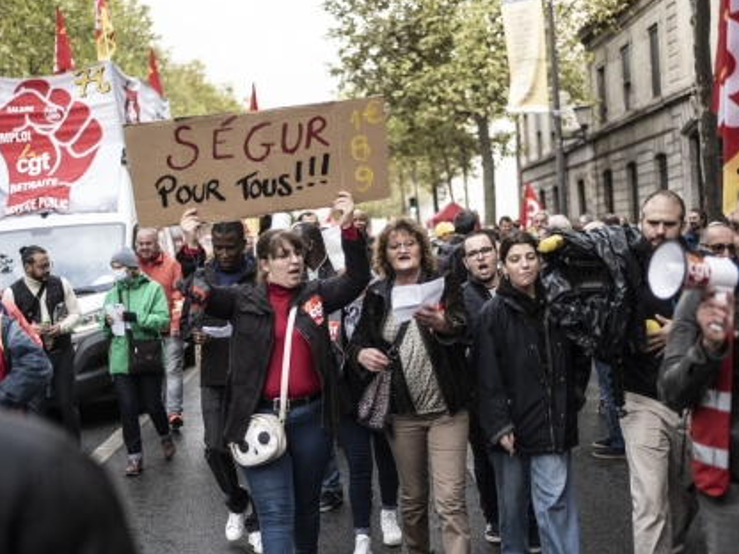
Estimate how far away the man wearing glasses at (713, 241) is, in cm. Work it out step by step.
Endpoints: (697, 246), (734, 246)
Actual size ≈ 22.5 cm
Size in pixels = 734 - 697 = 37 px
Focal length ≈ 1160 px
Depth = focal length · actual size / size in pixels = 1160 · 22.5 / 37 = 705.4 cm
